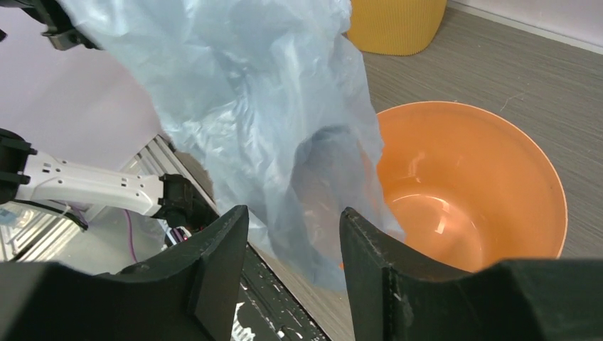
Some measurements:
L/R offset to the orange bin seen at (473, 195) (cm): right: 27
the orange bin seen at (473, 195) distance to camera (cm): 47
